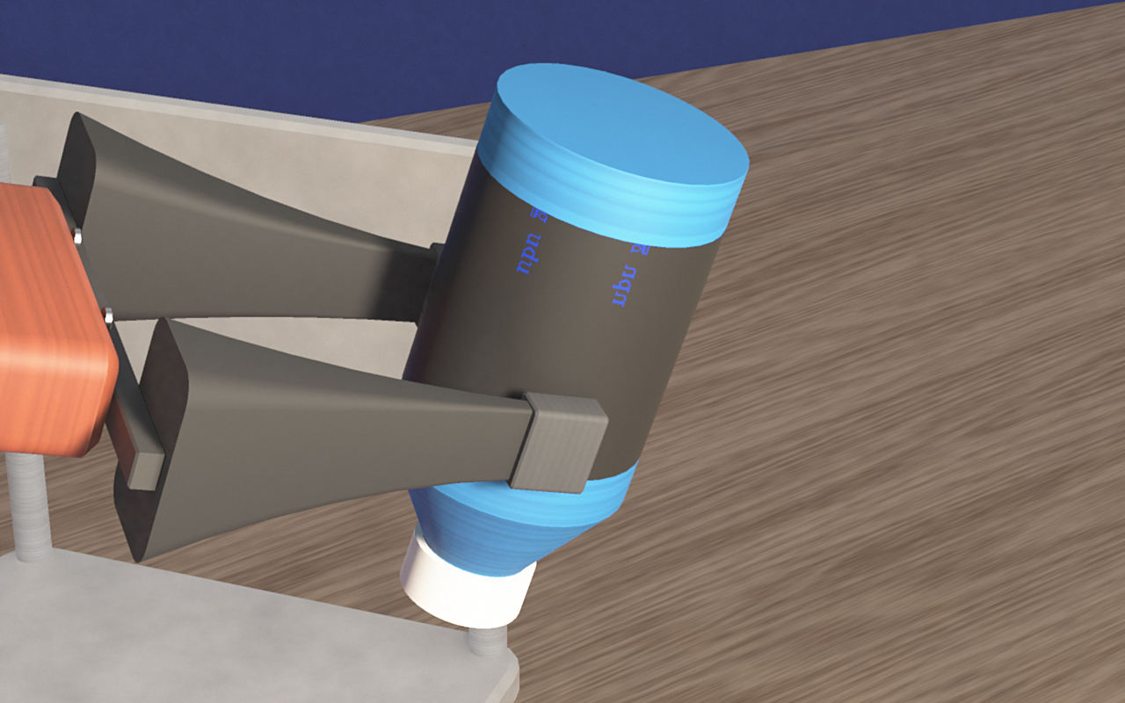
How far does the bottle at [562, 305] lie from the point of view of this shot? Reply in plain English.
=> Approximately 0.535 metres.
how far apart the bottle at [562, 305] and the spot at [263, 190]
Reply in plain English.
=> 1.227 metres or so.
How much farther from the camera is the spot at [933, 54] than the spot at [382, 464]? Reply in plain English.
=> 3.859 metres.
